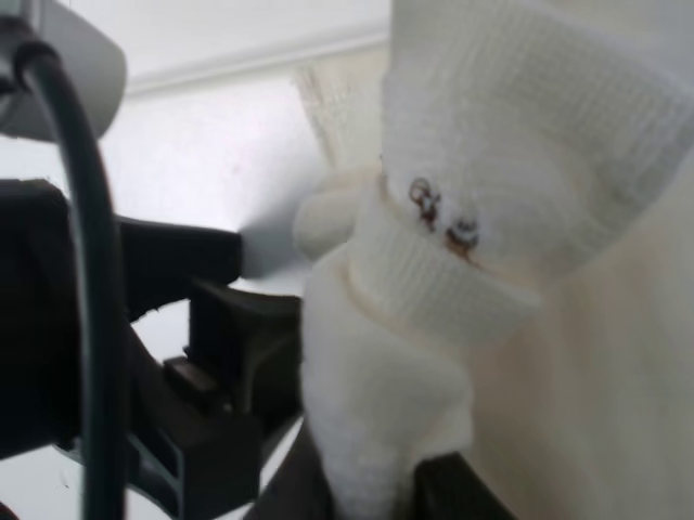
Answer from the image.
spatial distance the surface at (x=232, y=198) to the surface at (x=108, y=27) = 10 cm
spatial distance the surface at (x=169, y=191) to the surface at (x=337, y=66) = 12 cm
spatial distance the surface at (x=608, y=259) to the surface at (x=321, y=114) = 10 cm
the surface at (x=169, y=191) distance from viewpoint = 29 cm
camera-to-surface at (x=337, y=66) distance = 20 cm
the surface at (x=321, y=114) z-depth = 21 cm
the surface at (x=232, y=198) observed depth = 26 cm
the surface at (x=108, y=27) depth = 29 cm
